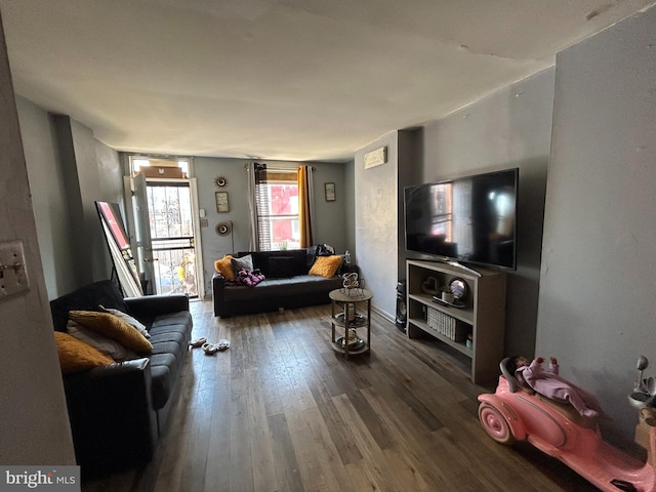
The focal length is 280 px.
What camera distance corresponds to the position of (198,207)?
4.40 metres

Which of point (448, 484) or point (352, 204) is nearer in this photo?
point (448, 484)

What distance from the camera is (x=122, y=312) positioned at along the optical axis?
2350mm

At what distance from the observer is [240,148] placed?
3785 mm

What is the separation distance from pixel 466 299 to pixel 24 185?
9.03ft

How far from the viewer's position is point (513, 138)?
2.12 m

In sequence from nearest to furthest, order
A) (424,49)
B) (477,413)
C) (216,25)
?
1. (216,25)
2. (424,49)
3. (477,413)

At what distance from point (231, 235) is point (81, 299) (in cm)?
271

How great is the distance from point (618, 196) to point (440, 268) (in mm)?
1252

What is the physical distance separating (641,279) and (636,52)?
1.07 m

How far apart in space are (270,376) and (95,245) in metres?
2.25

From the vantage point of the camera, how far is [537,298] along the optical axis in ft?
6.57

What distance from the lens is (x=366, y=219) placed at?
3.91 metres

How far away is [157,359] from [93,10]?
1.88 meters

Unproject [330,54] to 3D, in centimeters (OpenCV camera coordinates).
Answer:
(1, -109, 158)

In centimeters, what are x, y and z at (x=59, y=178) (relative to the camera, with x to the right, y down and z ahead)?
(-240, -60, 248)

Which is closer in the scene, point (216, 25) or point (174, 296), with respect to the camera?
point (216, 25)

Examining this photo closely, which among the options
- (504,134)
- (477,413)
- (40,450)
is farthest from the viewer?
(504,134)

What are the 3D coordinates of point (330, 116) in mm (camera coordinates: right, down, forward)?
(24, -1213, 2590)

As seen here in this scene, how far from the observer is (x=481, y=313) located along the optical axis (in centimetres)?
211

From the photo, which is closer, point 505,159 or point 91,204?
point 505,159

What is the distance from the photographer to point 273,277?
4223 mm

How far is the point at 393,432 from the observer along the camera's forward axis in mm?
1691
